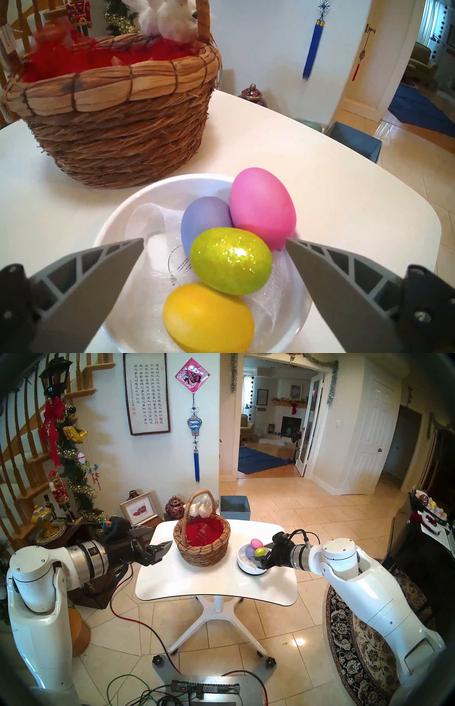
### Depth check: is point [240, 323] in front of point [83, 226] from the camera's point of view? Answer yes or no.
Yes.

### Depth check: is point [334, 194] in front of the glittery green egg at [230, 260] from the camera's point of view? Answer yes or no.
No.

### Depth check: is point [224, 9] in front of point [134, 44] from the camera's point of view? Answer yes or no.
No.

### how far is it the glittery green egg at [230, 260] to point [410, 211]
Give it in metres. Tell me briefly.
Close to 0.266m.

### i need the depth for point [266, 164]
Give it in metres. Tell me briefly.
Looks like 0.281m.

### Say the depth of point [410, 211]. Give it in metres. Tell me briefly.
0.240m from the camera.

